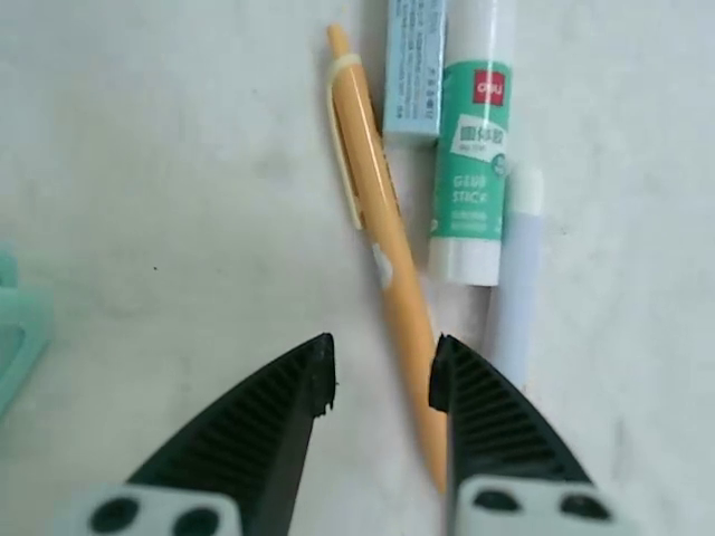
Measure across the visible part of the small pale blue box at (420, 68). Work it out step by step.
Actual span ≈ 1.5 cm
Edge pixels: (386, 67), (443, 70)
Span in the image = √((443 - 386)² + (70 - 67)²) = 57 px
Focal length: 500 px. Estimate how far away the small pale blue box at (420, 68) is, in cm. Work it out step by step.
Depth = focal length × actual span / span in the image = 500 × 1.5 / 57 = 13.2 cm
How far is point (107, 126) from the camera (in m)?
0.147
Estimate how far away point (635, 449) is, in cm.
15.4
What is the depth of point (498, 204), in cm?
13.3
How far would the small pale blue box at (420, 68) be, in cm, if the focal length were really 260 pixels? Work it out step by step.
Depth = focal length × actual span / span in the image = 260 × 1.5 / 57 = 6.8 cm
